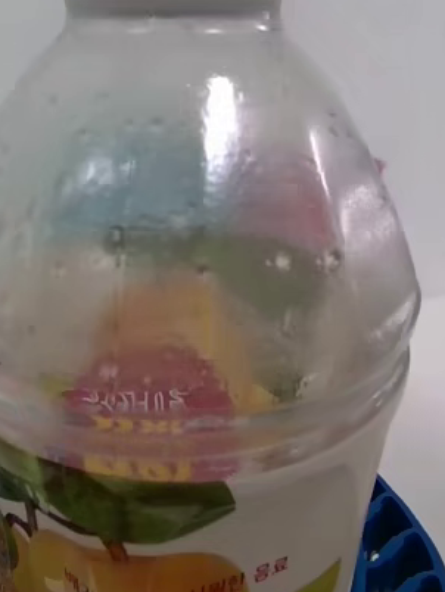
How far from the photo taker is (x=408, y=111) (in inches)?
29.56

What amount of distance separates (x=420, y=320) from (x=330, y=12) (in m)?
0.437

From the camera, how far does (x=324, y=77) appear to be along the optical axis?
649 millimetres

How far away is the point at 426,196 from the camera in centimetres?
84.3

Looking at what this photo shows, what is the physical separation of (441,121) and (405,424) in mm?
452

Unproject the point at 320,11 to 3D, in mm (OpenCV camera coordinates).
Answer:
(104, -303, 614)

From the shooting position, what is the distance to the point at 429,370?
2.219 feet

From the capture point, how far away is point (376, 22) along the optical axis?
664 mm

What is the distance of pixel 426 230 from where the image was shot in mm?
875

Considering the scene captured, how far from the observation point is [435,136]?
801mm

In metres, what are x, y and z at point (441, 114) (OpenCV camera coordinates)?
(0.292, -0.245, 0.791)

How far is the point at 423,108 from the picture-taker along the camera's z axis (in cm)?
76.6

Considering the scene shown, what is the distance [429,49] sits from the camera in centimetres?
73.0

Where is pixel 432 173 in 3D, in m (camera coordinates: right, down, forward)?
(0.293, -0.173, 0.828)
